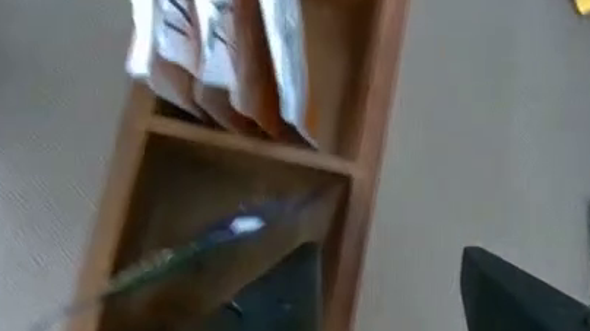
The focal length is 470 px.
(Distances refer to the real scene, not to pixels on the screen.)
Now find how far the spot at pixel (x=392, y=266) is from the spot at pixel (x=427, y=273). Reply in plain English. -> Close to 16 millimetres.
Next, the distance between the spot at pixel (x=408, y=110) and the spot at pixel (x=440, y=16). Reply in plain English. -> It comes to 49 millimetres.
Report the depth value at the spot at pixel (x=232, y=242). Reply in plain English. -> Roughly 184 millimetres.
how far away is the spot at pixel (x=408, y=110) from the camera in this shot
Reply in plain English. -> The spot at pixel (x=408, y=110) sits about 208 millimetres away.
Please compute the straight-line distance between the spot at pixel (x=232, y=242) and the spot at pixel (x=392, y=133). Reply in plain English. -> The distance is about 82 millimetres.
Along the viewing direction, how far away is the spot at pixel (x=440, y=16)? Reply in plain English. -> 218 millimetres.
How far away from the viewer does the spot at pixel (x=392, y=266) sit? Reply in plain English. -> I'd estimate 194 millimetres.
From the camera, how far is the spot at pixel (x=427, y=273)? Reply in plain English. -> The camera is 195 millimetres from the spot at pixel (x=427, y=273).
